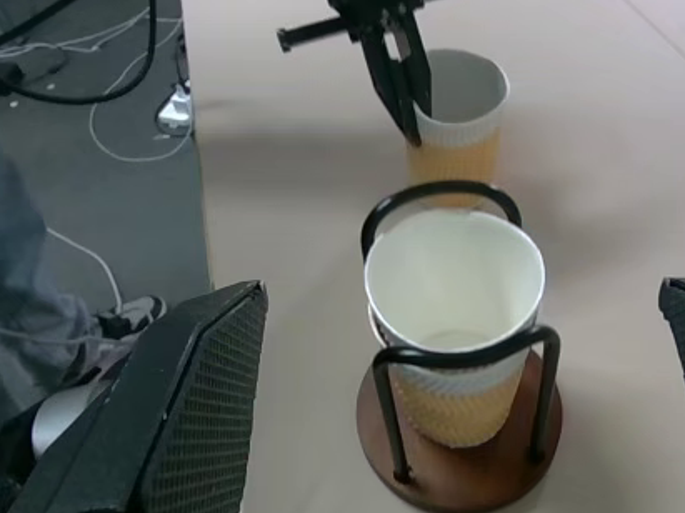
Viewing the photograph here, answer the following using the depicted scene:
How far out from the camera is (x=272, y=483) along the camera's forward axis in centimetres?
33.3

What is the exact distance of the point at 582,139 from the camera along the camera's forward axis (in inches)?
17.84

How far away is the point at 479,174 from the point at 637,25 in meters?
0.26

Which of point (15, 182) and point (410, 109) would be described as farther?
point (15, 182)

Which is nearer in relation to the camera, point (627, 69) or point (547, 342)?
point (547, 342)

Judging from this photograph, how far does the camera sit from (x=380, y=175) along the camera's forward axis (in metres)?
0.46

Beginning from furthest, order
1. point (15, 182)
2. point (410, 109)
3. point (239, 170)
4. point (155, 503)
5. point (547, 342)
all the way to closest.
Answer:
1. point (15, 182)
2. point (239, 170)
3. point (410, 109)
4. point (547, 342)
5. point (155, 503)

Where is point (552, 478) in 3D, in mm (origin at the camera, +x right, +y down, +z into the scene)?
(99, 106, 309)

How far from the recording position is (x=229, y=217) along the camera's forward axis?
0.45 metres

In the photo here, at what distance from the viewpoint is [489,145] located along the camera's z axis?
38.8 cm

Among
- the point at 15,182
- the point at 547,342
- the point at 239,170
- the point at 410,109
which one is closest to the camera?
the point at 547,342

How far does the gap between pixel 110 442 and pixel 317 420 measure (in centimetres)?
29.2

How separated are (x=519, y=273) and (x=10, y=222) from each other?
0.88 metres

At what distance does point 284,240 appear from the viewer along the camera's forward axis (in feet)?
1.42

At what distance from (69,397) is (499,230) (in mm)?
363

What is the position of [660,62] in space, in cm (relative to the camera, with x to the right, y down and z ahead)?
(25.2, -15.3, 50.0)

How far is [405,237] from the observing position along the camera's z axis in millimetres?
279

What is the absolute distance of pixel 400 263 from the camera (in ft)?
0.93

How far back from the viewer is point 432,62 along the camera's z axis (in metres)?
0.41

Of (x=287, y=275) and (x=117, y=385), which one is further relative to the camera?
(x=287, y=275)

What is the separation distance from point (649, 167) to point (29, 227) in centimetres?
88.0

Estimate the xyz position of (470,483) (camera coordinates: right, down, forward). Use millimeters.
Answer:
(60, 106, 306)

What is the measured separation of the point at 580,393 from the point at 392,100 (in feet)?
0.63
